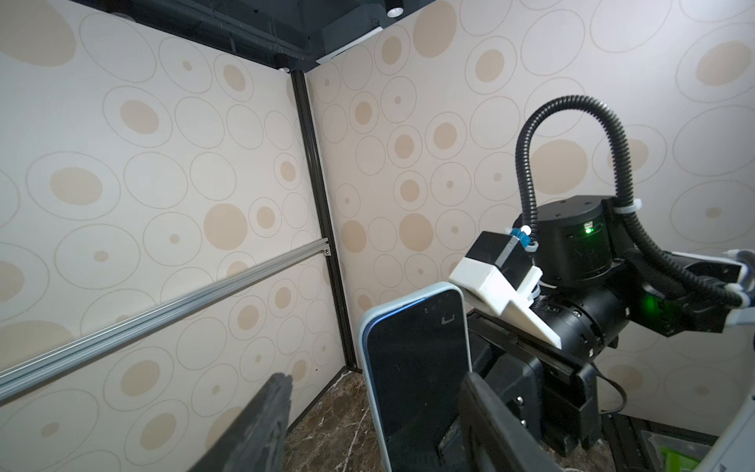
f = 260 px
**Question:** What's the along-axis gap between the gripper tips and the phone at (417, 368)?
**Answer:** approx. 2.1 inches

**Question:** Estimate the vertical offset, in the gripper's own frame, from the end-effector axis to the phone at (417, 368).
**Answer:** down by 2.2 inches

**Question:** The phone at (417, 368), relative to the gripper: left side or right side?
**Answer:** right

